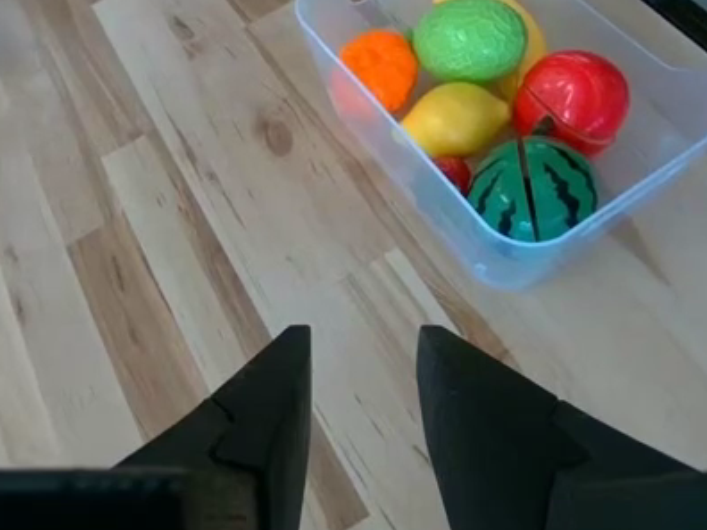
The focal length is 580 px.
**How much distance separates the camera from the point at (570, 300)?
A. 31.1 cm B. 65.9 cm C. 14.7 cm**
A

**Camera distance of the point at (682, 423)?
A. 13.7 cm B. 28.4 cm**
B

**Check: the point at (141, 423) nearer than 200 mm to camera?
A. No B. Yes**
A

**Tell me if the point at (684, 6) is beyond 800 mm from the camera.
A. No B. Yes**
A

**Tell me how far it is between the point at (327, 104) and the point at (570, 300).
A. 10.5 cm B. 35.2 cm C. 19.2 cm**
C

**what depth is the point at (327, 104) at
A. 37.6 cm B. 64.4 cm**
A

